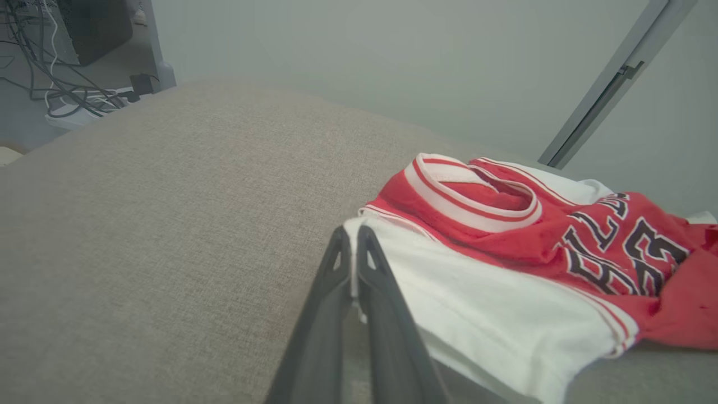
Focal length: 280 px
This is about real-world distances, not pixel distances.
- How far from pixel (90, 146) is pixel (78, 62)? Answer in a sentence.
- Between pixel (78, 62) and pixel (90, 146), the distance is 55.1 inches.
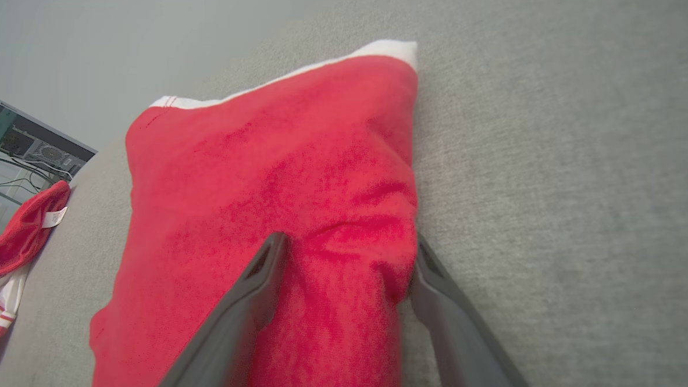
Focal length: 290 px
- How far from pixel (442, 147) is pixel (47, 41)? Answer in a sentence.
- Between pixel (47, 41) and pixel (442, 147), the distance is 34.8 inches.
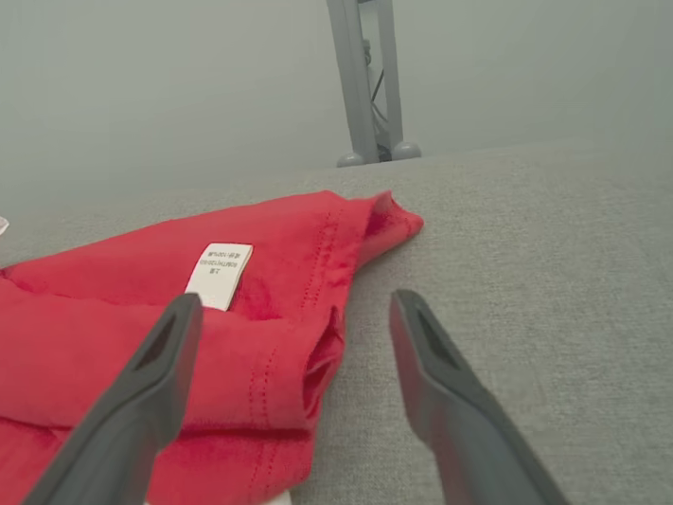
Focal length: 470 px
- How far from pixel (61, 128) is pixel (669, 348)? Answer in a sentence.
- Between pixel (669, 348) and pixel (61, 128), the distance is 28.9 inches.
